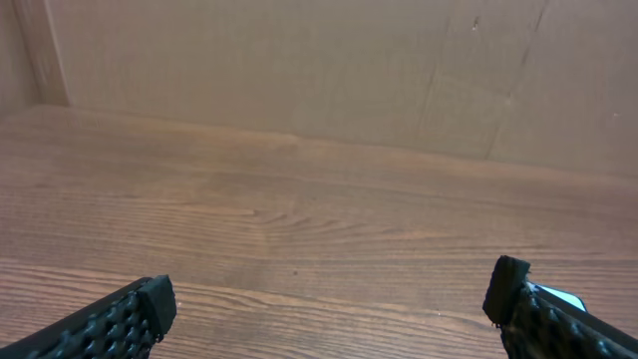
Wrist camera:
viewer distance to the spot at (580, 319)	7.0 cm
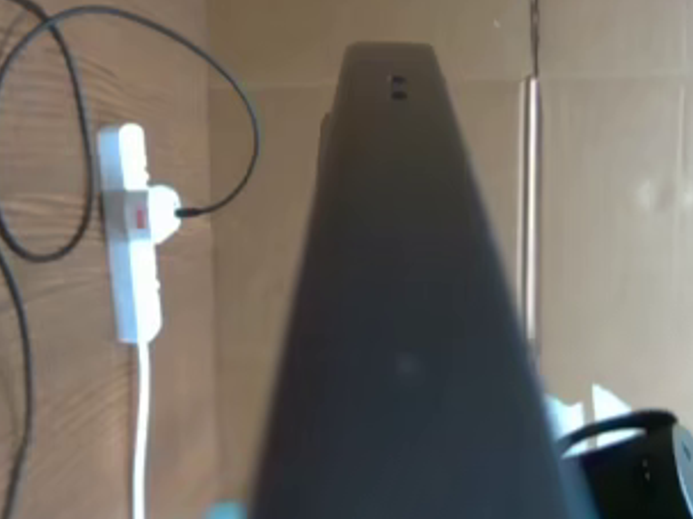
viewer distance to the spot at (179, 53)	91.8 cm
